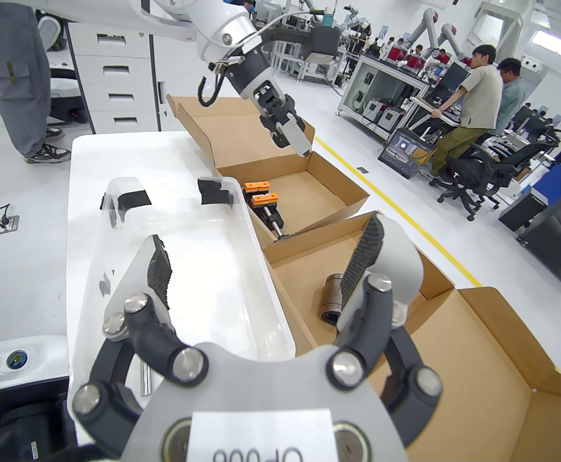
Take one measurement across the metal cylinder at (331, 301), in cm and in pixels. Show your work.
Physical size ≈ 8.0 cm
Opposite edges: (327, 323), (337, 273)
Size in pixels = sqrt((337 - 327)^2 + (323 - 273)^2) = 51 px
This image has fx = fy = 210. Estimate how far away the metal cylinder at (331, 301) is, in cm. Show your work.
Depth = focal length * physical size / size in pixels = 210 * 8.0 / 51 = 32.9 cm
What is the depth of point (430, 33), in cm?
253.9
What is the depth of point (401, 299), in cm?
8.1
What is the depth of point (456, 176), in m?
2.363
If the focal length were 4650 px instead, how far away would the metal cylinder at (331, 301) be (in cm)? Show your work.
Depth = focal length * physical size / size in pixels = 4650 * 8.0 / 51 = 729.4 cm
